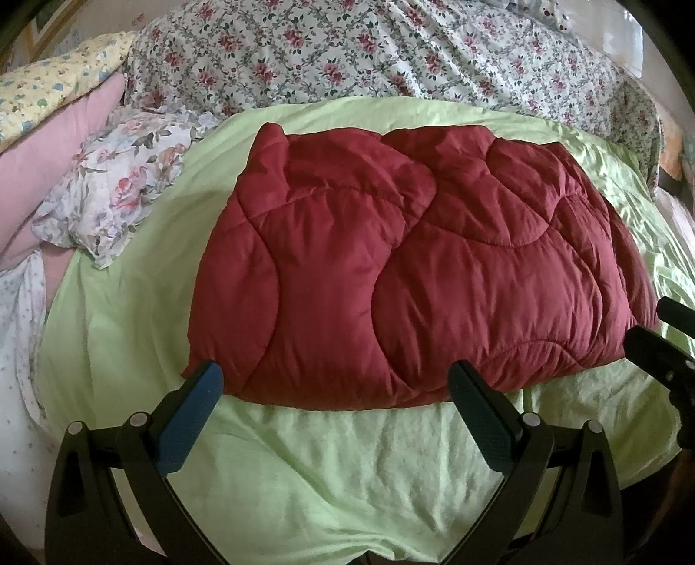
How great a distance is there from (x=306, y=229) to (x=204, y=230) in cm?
22.7

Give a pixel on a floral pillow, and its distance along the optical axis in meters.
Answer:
(122,183), 0.355 meters

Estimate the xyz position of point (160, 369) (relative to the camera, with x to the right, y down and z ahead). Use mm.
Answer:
(-183, 90, 229)

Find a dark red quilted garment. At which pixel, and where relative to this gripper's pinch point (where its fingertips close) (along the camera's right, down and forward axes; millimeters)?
(413,269), offset (53, -44, 43)

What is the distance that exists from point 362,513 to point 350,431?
0.082m

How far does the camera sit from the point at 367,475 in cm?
18.3

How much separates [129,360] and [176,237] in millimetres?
197

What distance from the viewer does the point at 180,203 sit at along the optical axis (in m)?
0.394

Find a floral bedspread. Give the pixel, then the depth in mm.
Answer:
(391,56), 393 mm

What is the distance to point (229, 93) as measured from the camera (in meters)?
0.463

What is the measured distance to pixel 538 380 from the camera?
157mm

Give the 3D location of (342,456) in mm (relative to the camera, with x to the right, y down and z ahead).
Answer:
(6, 145, 193)

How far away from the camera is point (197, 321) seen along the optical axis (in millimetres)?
181

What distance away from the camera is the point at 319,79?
1.472 feet

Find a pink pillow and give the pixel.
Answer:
[56, 144]

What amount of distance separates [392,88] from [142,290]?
60.6 centimetres

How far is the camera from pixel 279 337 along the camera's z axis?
165 mm

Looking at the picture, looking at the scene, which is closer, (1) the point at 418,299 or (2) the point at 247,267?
(1) the point at 418,299

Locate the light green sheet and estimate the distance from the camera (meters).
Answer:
[303, 469], 0.189 meters

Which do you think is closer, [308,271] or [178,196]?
[308,271]

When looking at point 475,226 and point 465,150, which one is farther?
point 465,150

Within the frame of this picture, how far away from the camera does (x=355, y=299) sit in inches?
6.64
